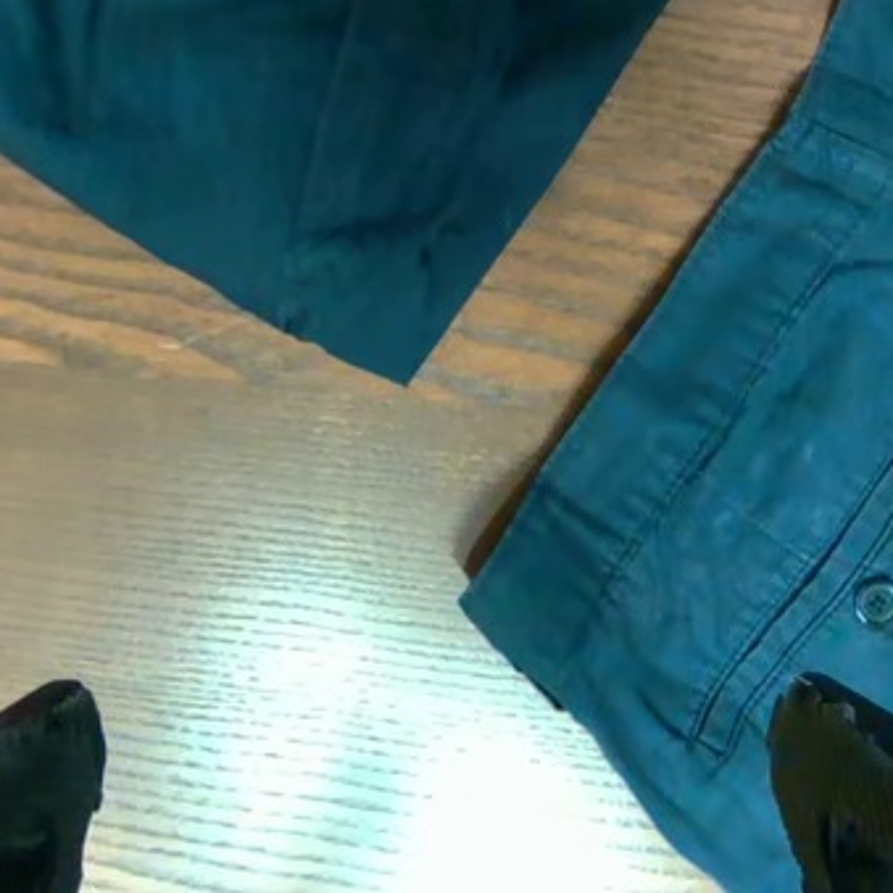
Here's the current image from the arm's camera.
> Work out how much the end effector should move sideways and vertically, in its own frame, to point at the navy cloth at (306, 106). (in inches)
1.5 inches left, 1.8 inches up
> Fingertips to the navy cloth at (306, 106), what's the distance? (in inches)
7.8 inches
